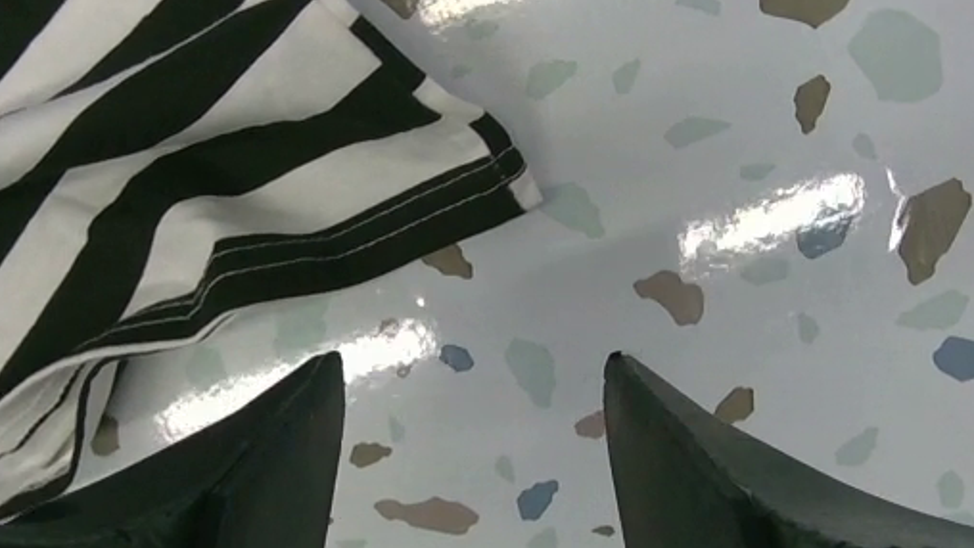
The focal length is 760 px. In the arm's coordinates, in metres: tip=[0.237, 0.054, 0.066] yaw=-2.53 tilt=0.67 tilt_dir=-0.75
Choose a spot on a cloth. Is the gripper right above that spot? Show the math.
Cloth: at (129, 133)
Where the gripper would land: (509, 301)
Offset right in the image ≈ -0.090 m
Offset up in the image ≈ 0.046 m
Image right, in the arm's axes = (cos(yaw), sin(yaw)) = (cos(-2.53), sin(-2.53)) = (-0.819, -0.574)
Image up, in the arm's axes = (-sin(yaw), cos(yaw)) = (0.574, -0.819)
Move = offset right * image right + offset up * image up = -0.090 * (-0.819, -0.574) + 0.046 * (0.574, -0.819) = (0.100, 0.014) m
New position = tip + move = (0.237, 0.054) + (0.100, 0.014) = (0.337, 0.068) m
Length of the move = sqrt(0.100^2 + 0.014^2) = 0.101 m
Lined up (within 0.02 m)? 0.101 >= 0.02, so no
